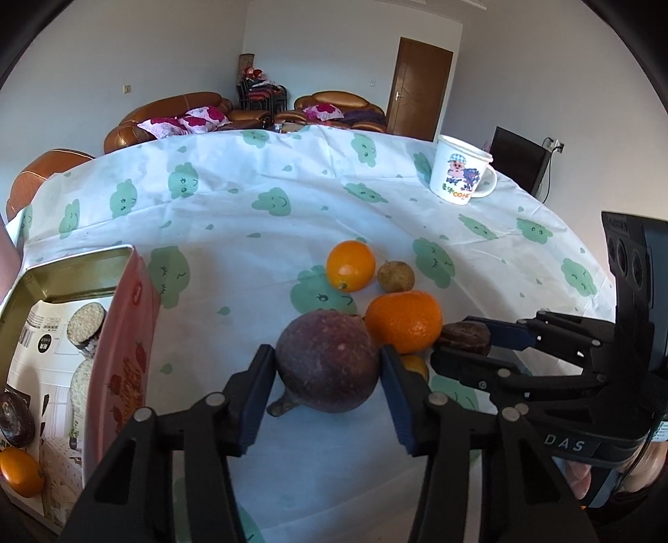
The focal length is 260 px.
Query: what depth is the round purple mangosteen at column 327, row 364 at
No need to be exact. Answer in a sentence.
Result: In camera coordinates, the round purple mangosteen at column 327, row 364 has a depth of 10 cm.
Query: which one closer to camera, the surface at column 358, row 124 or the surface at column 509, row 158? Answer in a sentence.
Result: Checking the surface at column 358, row 124 against the surface at column 509, row 158, the one with less depth is the surface at column 509, row 158.
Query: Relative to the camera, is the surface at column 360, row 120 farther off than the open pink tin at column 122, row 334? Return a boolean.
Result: True
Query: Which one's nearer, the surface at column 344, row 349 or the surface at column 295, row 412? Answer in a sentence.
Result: In this photo, of the surface at column 344, row 349 and the surface at column 295, row 412, the one closer to the camera is the surface at column 344, row 349.
